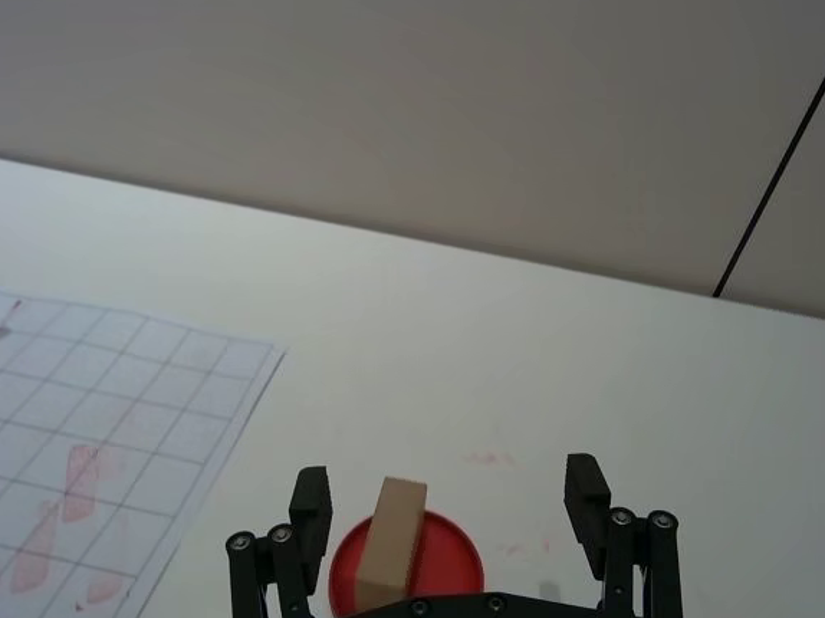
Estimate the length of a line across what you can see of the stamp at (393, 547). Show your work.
True span ≈ 1.9 cm
Endpoints: (365, 542), (414, 552)
Apparent span = √((414 - 365)² + (552 - 542)²) = 50 px
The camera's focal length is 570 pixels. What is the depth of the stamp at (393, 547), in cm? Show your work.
Distance from the camera = focal length × true span / apparent span = 570 × 1.9 / 50 = 21.7 cm
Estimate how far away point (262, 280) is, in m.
0.38
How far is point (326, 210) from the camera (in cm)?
43.0
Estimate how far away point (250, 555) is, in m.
0.14
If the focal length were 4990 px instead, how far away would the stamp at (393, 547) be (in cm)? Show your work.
Distance from the camera = focal length × true span / apparent span = 4990 × 1.9 / 50 = 189.6 cm
